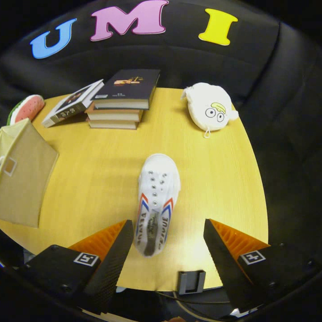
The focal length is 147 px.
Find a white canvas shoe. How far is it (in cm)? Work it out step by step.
Pixel: (156, 202)
Edge pixels: (139, 204), (173, 206)
Span in pixels = √((173 - 139)² + (206 - 204)²) = 34 px
True span ≈ 6.6 cm
Depth = focal length × true span / span in pixels = 147 × 6.6 / 34 = 28.5 cm
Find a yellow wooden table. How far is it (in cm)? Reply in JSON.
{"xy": [103, 179], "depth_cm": 34.2}
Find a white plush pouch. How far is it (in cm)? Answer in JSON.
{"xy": [211, 111], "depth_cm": 38.3}
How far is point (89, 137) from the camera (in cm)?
41.2
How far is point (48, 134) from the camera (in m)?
0.41
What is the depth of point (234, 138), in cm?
44.0
